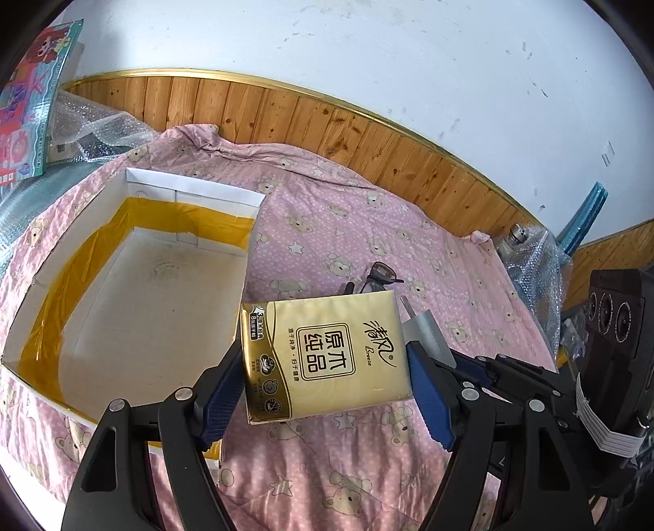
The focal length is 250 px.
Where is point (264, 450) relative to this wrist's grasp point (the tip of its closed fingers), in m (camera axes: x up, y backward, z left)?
(-0.154, -0.089, 0.068)

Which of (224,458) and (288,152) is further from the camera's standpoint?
(288,152)

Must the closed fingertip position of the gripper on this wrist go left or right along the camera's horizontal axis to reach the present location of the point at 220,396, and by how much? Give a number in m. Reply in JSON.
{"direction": "left", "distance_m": 0.038}

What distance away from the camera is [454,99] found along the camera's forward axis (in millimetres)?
466

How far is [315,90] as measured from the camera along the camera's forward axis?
487 millimetres

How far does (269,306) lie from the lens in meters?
0.11

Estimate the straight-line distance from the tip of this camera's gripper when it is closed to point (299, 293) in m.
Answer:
0.26

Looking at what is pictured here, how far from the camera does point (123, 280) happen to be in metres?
0.27

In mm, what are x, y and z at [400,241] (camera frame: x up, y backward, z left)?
(88, -601, -182)

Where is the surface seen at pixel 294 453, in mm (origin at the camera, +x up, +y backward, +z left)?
(-193, -224, 35)

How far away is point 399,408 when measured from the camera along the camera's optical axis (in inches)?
12.15

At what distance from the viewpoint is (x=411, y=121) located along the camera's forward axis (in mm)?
533

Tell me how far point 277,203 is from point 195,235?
8.43 inches

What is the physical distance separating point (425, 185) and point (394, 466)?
0.69m

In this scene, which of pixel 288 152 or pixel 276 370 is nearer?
pixel 276 370

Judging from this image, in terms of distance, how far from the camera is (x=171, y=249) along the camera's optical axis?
341mm

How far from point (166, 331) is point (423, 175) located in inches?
27.70

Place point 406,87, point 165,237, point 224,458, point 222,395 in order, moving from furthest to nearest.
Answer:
point 406,87 > point 165,237 > point 224,458 > point 222,395

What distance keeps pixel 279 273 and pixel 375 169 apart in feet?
1.41

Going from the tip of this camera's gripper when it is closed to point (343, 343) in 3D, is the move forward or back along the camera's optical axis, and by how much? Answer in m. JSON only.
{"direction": "back", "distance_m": 0.027}

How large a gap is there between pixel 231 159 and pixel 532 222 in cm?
103.9

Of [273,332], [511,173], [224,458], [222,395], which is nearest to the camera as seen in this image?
[222,395]

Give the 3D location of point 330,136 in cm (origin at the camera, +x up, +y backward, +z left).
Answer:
(36.1, -57.3, -0.9)

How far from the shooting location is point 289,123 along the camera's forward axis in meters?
0.55

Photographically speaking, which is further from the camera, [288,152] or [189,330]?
[288,152]

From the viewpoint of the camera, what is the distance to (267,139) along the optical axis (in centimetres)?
57.8

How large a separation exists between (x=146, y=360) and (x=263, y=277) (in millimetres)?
215
